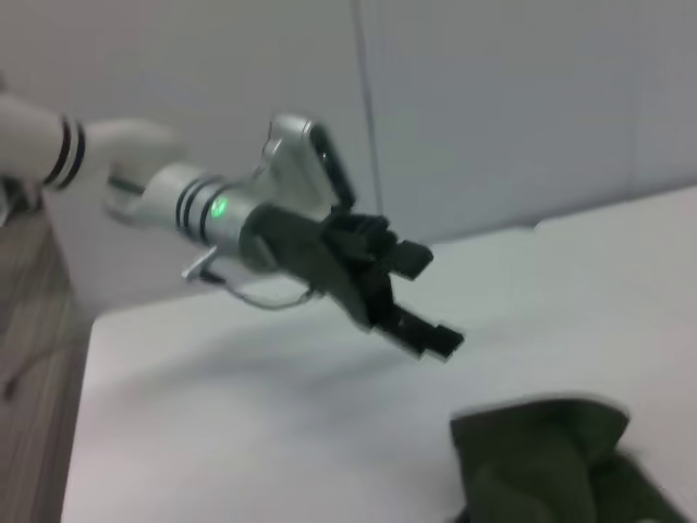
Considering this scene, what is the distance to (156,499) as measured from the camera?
19.83 inches

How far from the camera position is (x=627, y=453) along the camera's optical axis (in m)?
0.49

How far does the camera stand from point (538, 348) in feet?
2.05

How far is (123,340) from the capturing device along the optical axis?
0.72m

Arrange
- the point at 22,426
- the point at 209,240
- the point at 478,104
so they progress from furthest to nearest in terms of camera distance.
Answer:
the point at 22,426 → the point at 478,104 → the point at 209,240

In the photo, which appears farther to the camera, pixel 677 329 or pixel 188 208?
pixel 677 329

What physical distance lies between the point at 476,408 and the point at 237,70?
474mm

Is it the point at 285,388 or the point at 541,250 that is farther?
the point at 541,250

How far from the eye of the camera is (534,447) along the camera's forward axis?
0.46 meters

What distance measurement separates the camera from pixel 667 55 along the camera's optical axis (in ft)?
3.02

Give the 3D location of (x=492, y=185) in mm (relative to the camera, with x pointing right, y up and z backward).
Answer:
(193, 110, -926)

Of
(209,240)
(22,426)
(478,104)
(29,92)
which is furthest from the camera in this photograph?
(22,426)

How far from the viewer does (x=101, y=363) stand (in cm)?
68.7

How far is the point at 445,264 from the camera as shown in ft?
2.66

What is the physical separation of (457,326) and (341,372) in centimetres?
13.4

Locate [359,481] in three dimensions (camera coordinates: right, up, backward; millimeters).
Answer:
(4, -162, -495)

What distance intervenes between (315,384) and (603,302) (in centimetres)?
31.1

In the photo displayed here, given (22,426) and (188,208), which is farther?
(22,426)

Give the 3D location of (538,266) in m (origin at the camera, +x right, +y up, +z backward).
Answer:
(0.216, -0.003, -0.776)

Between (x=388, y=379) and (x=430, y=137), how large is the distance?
38.6 cm

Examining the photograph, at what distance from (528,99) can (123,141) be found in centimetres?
56.7

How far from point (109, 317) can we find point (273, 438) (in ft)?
1.06

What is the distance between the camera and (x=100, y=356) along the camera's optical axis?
0.70 m
